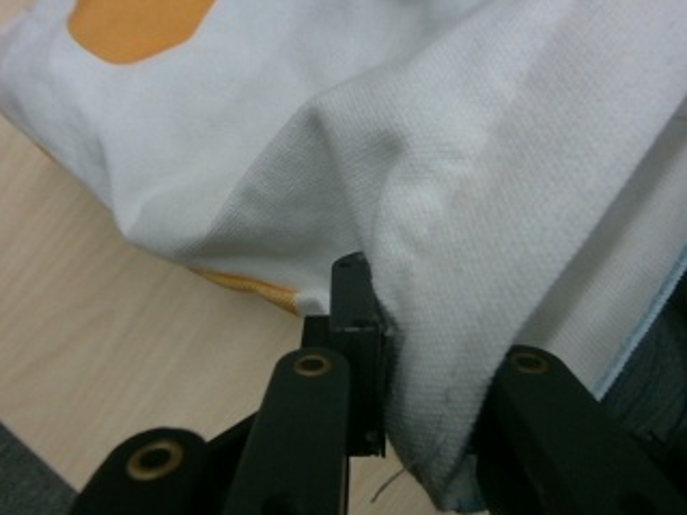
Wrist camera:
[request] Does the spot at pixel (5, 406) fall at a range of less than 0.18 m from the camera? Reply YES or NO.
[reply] NO
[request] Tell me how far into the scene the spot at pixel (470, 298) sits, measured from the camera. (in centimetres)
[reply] 7.6 cm
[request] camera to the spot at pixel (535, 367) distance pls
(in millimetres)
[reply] 74 mm
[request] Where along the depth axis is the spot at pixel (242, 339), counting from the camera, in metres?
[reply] 0.262 m
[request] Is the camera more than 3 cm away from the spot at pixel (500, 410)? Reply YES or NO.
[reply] YES
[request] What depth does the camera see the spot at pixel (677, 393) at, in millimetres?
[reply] 296 mm
